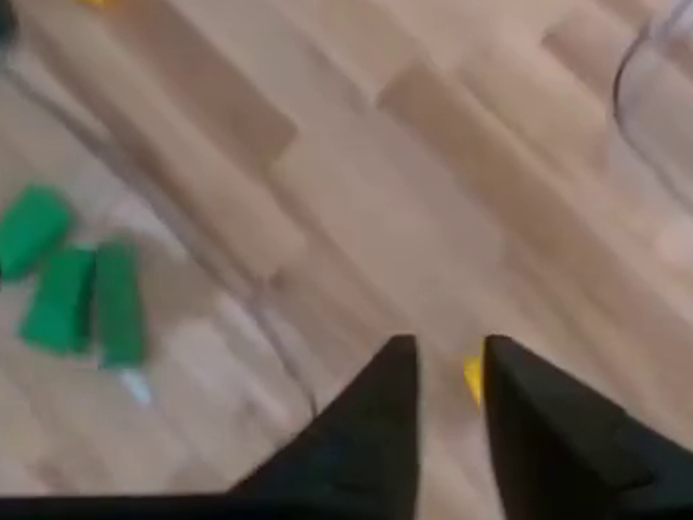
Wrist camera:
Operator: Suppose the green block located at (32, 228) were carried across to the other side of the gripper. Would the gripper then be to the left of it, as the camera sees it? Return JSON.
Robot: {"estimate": "yes"}
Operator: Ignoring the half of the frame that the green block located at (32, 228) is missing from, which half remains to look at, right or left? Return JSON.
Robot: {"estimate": "left"}
